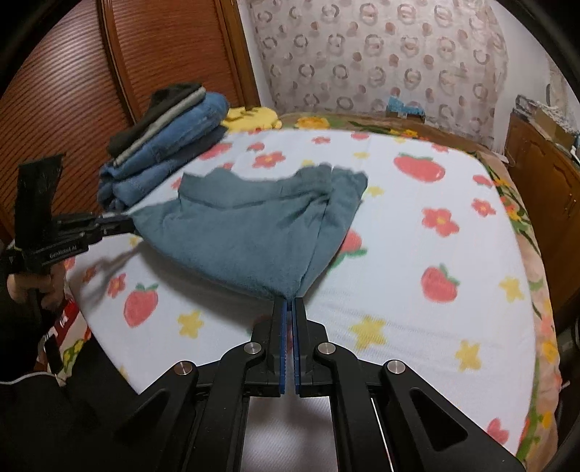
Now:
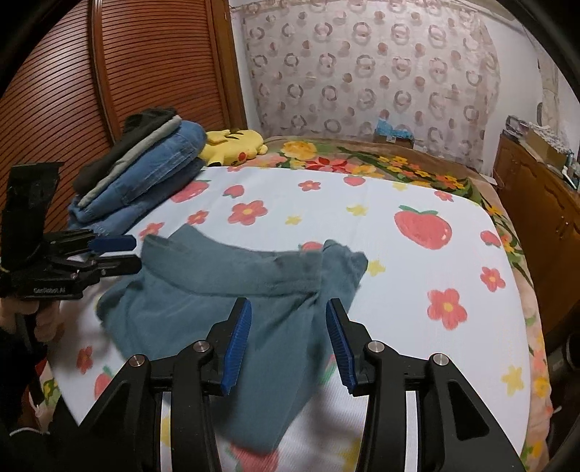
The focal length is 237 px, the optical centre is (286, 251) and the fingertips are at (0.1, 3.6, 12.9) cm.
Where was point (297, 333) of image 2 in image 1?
[313, 218]
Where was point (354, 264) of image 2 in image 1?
[356, 178]
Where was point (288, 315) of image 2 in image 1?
[305, 207]
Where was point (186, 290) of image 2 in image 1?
[219, 207]
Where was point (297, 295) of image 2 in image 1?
[312, 193]
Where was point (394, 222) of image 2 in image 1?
[393, 163]
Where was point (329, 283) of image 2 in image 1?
[337, 190]
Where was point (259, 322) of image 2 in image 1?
[284, 214]
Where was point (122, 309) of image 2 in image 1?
[160, 223]
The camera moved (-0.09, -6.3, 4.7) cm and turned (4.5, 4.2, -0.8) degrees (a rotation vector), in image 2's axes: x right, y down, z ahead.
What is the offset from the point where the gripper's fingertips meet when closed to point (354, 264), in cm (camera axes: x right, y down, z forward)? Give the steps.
Same point in image 1: (356, 178)
Lens distortion: too large to triangulate
Depth by eye ≈ 20.3 cm
Right of the camera ≈ 6.0 cm
Down from the camera ≈ 1.1 cm
From the fingertips = (right, down, depth) − fingertips = (6.0, 1.1, 20.3) − (0.1, 3.6, 12.9) = (5.9, -2.5, 7.4) cm
Would closing now pinch that exact spot? no
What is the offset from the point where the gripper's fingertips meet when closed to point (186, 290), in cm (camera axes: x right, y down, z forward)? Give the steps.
Same point in image 1: (219, 207)
Lens distortion: small
Without the rotation = (219, 207) rotated by (-4.5, -4.2, 0.8) degrees = (201, 224)
Disparity in y = 224 − 290 = -66 px
Pixels from centre = 224 − 251 = -27 px
Depth = (focal length × move down − pixels from centre × move ahead) ÷ disparity = (237 × (-6.3) − (-27) × 4.7) ÷ (-66) = (-1493.1 − (-126.9)) ÷ (-66) = -1366.2 ÷ (-66) = 20.7 cm
Right of the camera ≈ -9.3 cm
Down from the camera ≈ 3.7 cm
From the fingertips = (right, down, depth) − fingertips = (-9.3, 3.7, 20.7) − (0.1, 3.6, 12.9) = (-9.4, 0.1, 7.8) cm
Would closing now pinch that exact spot? no
